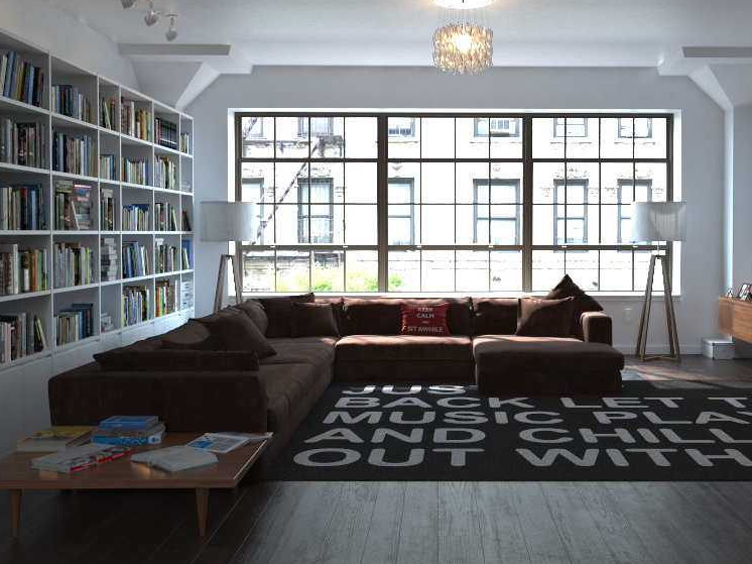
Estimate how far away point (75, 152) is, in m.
6.213
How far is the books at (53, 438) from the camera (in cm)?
425.2
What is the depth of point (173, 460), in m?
3.895
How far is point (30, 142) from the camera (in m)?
5.544
